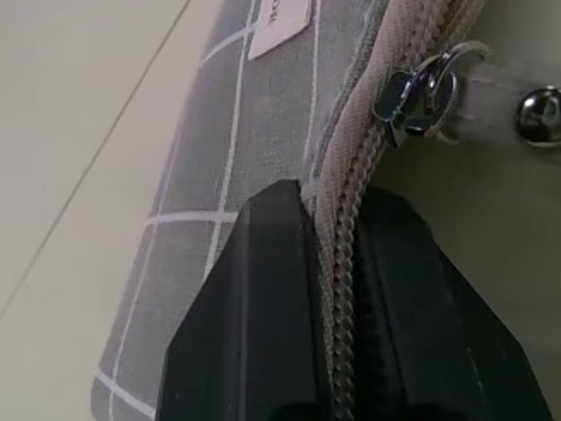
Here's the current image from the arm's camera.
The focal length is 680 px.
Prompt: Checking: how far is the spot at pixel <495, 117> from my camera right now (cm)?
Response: The spot at pixel <495, 117> sits about 7.8 cm away.

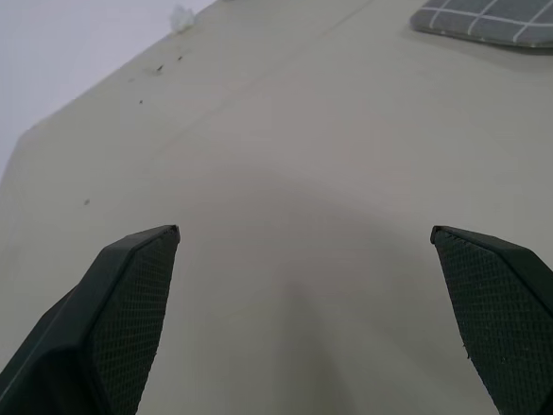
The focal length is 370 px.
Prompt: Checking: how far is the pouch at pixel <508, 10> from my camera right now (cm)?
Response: The pouch at pixel <508, 10> sits about 23.3 cm away.

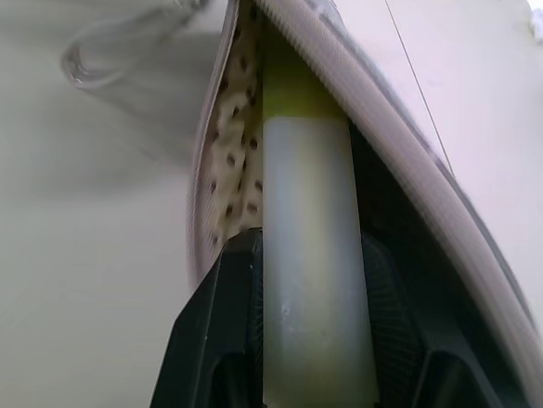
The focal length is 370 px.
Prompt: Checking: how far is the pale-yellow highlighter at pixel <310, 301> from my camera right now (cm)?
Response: The pale-yellow highlighter at pixel <310, 301> sits about 7.0 cm away.

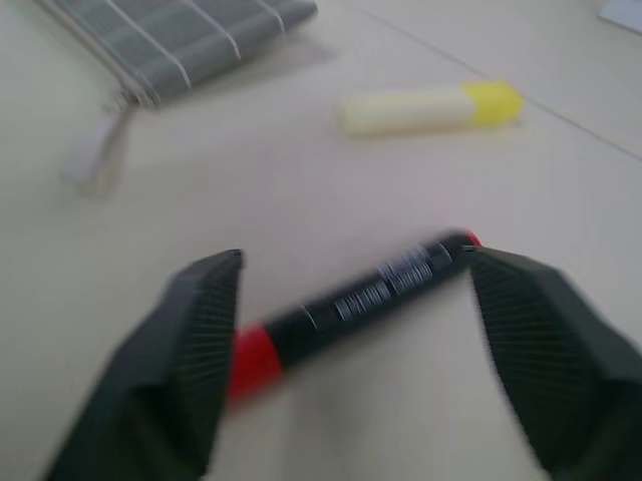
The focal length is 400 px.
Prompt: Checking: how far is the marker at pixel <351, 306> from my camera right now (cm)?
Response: The marker at pixel <351, 306> sits about 13.3 cm away.

